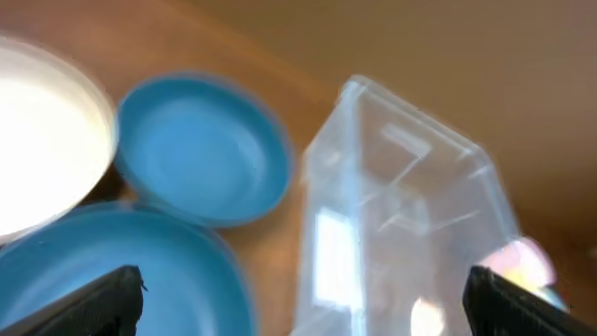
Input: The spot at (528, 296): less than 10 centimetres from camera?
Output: Yes.
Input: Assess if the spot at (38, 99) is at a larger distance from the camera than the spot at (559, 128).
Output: No.
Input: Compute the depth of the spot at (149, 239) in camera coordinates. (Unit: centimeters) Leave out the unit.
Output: 31.0
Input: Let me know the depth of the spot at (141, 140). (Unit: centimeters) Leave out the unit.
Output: 38.2
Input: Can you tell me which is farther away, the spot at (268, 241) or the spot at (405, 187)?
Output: spot at (405, 187)
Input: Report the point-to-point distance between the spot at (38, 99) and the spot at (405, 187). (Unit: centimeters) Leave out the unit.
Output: 51.6
